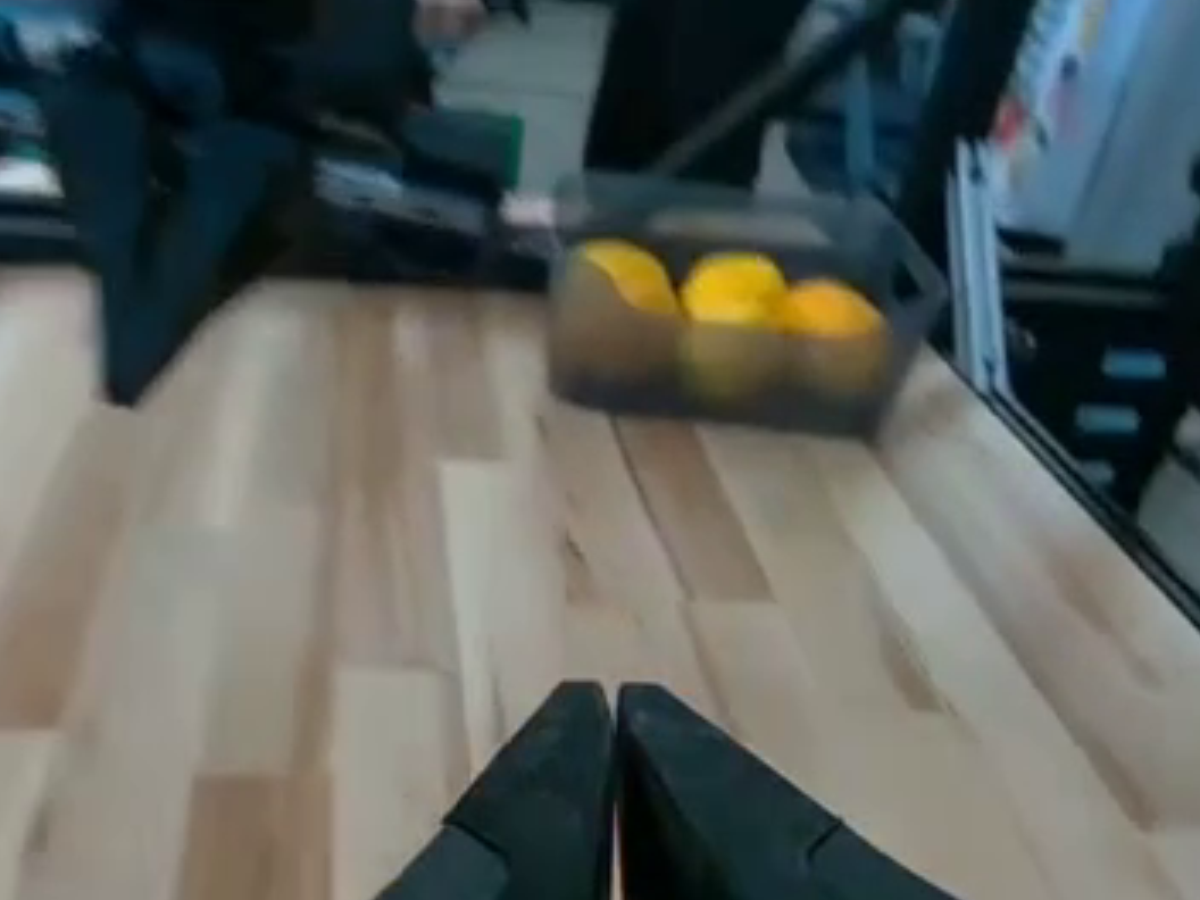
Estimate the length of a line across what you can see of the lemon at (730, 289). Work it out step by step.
Actual span ≈ 5.7 cm
Edges: (683, 289), (785, 289)
Span in the image = 785 − 683 = 102 px
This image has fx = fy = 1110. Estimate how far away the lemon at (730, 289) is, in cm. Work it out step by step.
Distance = focal length × actual span / span in the image = 1110 × 5.7 / 102 = 62.0 cm
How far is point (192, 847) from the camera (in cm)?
32.1
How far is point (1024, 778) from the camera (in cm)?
38.0
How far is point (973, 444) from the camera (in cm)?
58.1
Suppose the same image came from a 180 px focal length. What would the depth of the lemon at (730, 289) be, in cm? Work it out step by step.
Distance = focal length × actual span / span in the image = 180 × 5.7 / 102 = 10.1 cm
